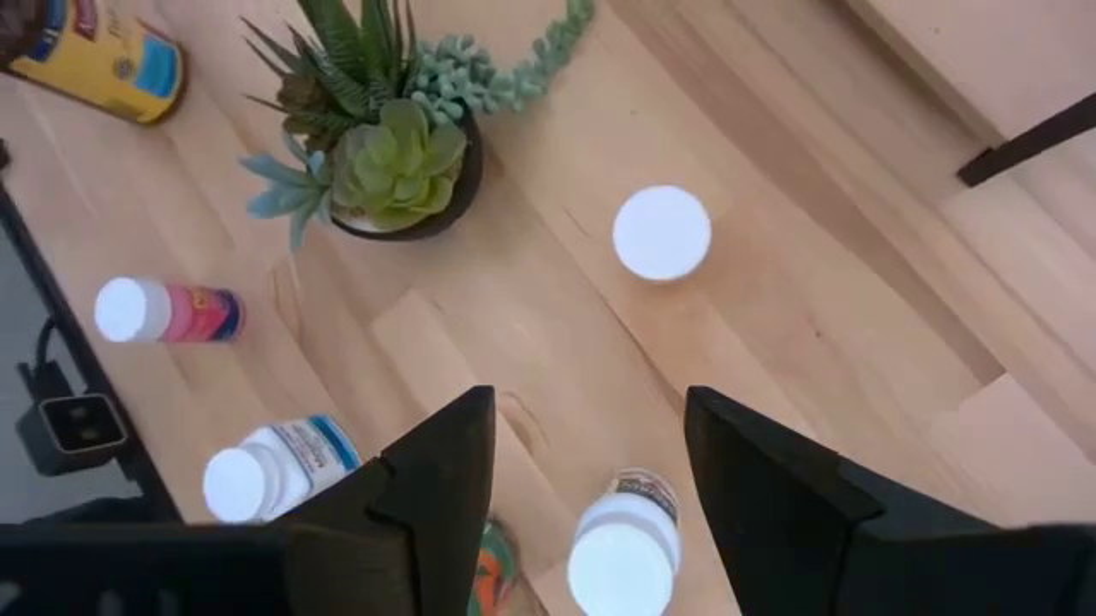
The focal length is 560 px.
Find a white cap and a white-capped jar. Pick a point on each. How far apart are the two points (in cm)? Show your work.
White cap: pixel (663, 223), depth: about 25.9 cm
White-capped jar: pixel (625, 550), depth: about 23.0 cm
Difference across the image: about 14.2 cm
Depth difference = 25.9 - 23.0 = 2.9 cm
Straight-line distance = sqrt(difference across the image^2 + depth difference^2) = sqrt(14.2^2 + 2.9^2) = 14.5 cm
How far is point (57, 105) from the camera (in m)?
0.45
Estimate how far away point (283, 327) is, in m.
0.38
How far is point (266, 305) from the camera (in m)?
0.39
